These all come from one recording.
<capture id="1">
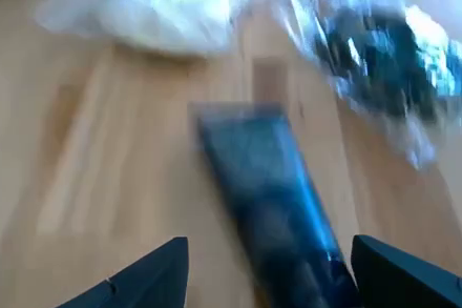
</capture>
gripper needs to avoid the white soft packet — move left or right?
Right

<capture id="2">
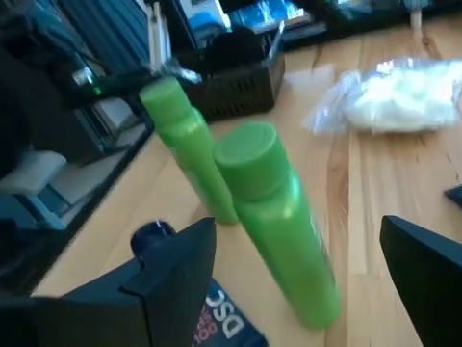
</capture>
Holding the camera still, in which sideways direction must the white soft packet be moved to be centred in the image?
Left

